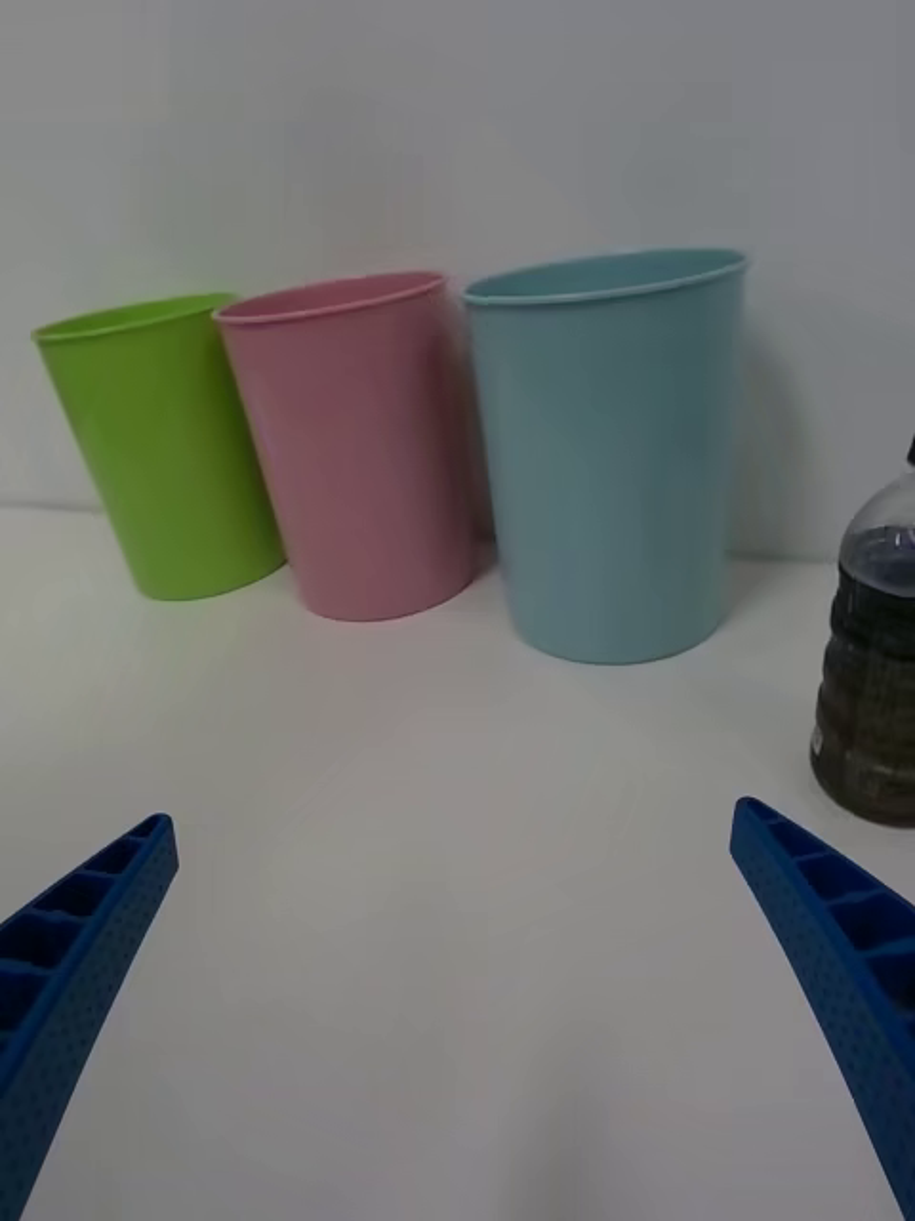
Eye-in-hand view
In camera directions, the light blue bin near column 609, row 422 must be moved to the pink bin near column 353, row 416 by 14.6 cm to the left, 2.6 cm up and 8.7 cm forward.
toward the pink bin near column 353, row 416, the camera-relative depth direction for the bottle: farther
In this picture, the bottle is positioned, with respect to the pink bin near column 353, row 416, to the right.
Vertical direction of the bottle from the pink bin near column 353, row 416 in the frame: down
